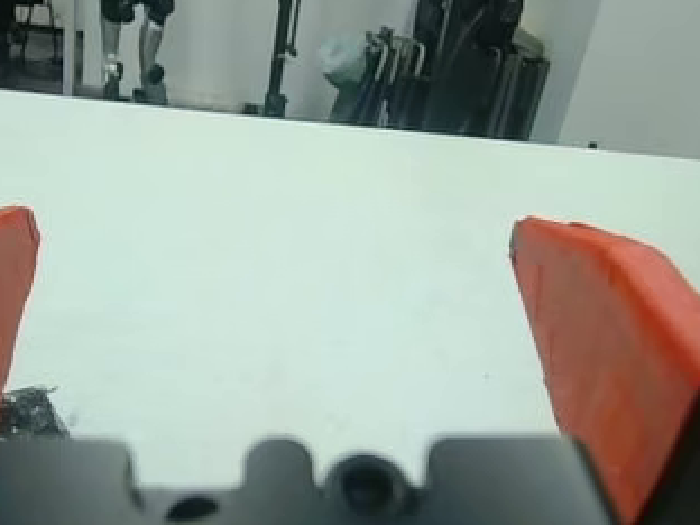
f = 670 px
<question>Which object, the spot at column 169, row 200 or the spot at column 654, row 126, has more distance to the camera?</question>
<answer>spot at column 654, row 126</answer>
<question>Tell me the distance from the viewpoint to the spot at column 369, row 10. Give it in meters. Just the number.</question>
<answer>2.73</answer>
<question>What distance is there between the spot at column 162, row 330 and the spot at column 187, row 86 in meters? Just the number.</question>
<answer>2.72</answer>
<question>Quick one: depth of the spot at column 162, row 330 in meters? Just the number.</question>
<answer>0.27</answer>
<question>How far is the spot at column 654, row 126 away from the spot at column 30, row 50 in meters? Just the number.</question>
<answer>2.80</answer>
